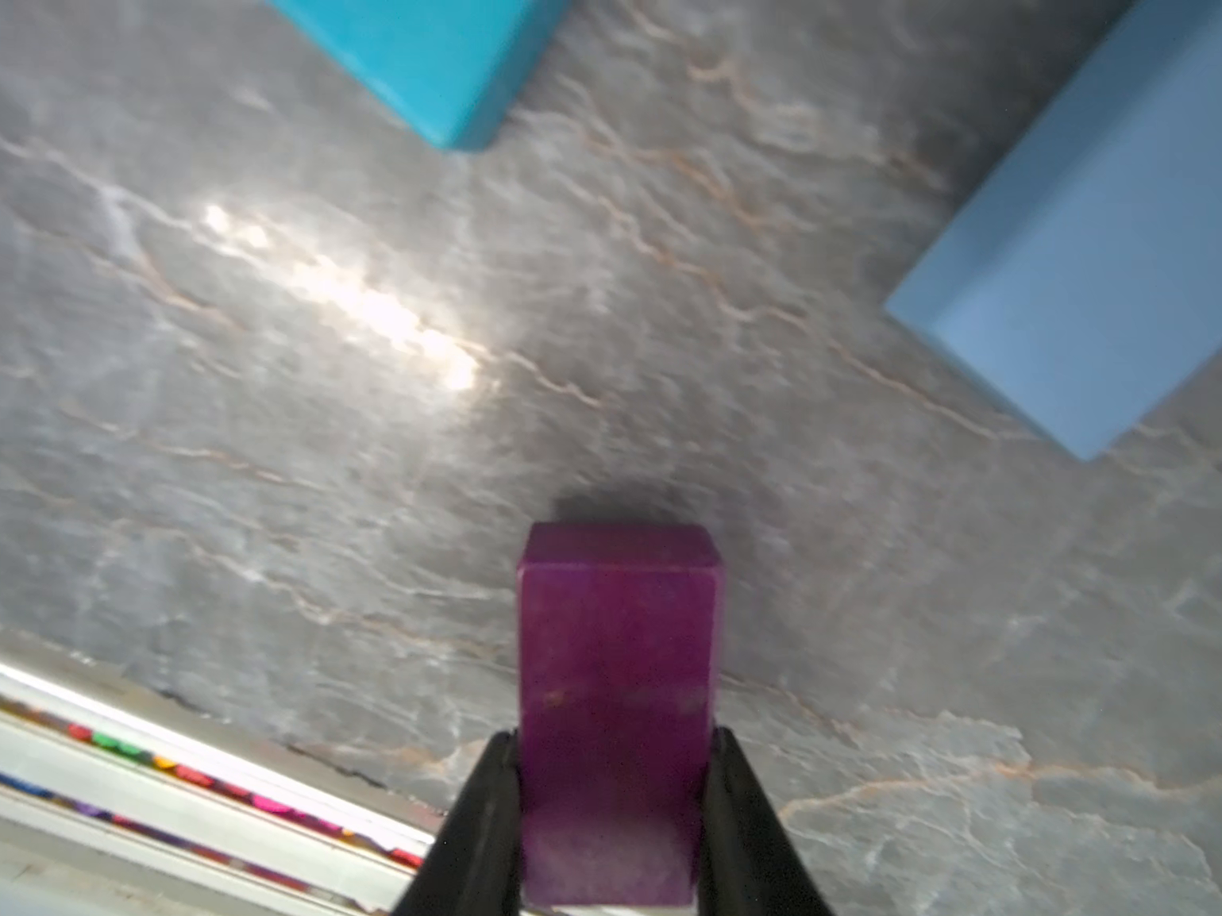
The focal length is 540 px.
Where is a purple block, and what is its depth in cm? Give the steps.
Position in the image: (622, 590)
Opposite edges: (520, 714), (712, 714)
Size in the image = 712 - 520 = 192 px
Actual size ≈ 2.8 cm
Depth = focal length · actual size / size in the image = 540 · 2.8 / 192 = 7.9 cm
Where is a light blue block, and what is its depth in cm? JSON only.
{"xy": [1172, 196], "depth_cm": 5.5}
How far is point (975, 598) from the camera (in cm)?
9.6
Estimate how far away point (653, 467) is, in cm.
8.7
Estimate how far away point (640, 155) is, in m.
0.068
